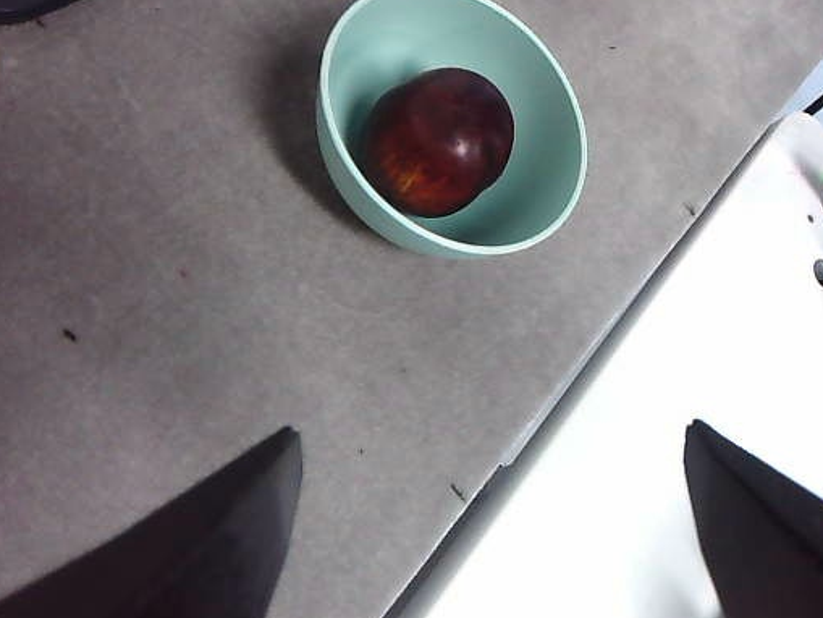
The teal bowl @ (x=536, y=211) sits 321mm from the camera.
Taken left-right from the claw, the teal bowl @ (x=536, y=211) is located 17mm right.
